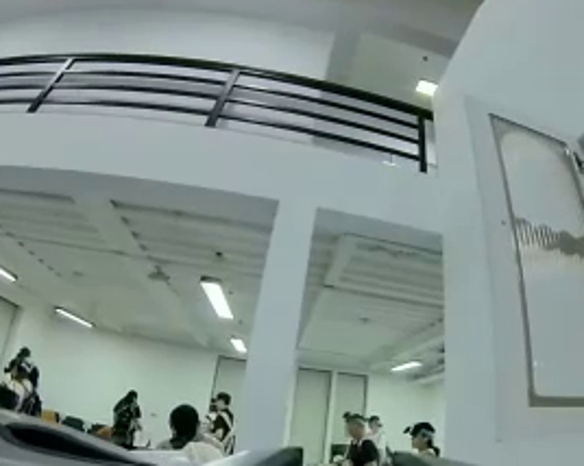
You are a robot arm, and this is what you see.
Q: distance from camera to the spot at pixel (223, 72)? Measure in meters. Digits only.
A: 2.57
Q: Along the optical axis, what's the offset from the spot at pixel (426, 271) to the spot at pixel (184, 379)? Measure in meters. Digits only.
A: 2.76
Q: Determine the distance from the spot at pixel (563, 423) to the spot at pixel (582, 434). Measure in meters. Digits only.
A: 0.04
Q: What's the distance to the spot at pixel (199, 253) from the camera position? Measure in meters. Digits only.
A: 3.03
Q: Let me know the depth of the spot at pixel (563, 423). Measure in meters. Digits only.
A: 0.29
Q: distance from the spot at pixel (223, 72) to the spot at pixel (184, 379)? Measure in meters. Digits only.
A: 4.90
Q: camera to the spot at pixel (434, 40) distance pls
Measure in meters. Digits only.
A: 3.06
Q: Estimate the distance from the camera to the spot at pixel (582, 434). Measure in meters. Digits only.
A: 0.28
